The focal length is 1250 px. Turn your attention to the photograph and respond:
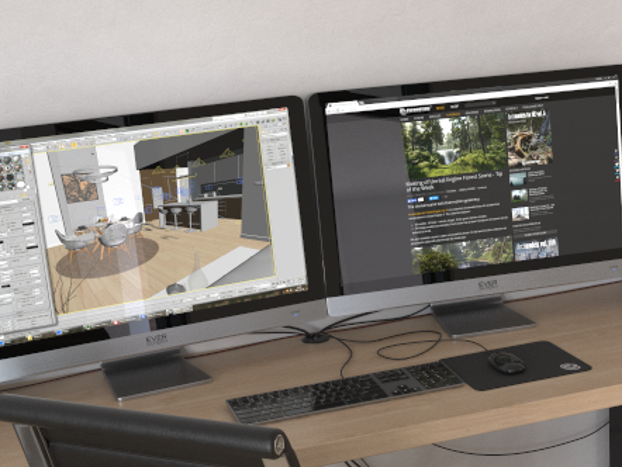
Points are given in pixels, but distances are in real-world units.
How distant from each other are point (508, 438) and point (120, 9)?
4.39ft

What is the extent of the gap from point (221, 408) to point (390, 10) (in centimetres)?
92

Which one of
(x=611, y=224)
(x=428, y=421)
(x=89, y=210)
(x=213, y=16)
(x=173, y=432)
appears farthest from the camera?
(x=611, y=224)

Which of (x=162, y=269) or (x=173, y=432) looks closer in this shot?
(x=173, y=432)

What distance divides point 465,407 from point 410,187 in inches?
21.3

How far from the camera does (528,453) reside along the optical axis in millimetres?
2970

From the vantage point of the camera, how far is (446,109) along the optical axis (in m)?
2.59

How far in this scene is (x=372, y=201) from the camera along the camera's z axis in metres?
2.58

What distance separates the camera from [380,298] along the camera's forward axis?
2.60 metres

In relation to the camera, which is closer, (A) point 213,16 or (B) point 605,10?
(A) point 213,16

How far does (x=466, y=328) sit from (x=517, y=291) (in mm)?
263

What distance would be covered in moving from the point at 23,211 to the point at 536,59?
1.17 meters

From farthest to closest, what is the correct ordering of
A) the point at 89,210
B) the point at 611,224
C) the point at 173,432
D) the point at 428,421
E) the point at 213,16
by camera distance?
the point at 611,224
the point at 213,16
the point at 89,210
the point at 428,421
the point at 173,432

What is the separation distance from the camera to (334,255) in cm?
257

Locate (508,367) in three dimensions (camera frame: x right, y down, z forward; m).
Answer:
(0.38, 0.26, 2.38)

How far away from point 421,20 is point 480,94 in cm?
21

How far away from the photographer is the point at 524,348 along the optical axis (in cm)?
253

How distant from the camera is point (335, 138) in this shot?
2545mm

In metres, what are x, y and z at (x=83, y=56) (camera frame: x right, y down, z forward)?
(-0.44, -0.34, 2.47)

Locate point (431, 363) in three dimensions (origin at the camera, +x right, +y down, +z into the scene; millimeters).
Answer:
(237, 256, 2440)

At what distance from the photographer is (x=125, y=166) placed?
94.3 inches

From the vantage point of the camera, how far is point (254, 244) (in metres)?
2.51

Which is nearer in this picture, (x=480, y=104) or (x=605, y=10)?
(x=480, y=104)
